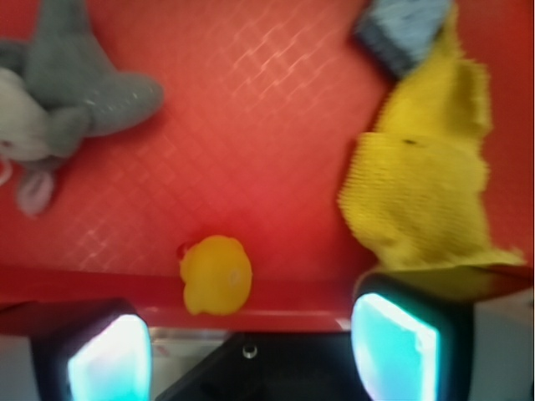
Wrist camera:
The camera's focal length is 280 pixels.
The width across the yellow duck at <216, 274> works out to 3 cm.
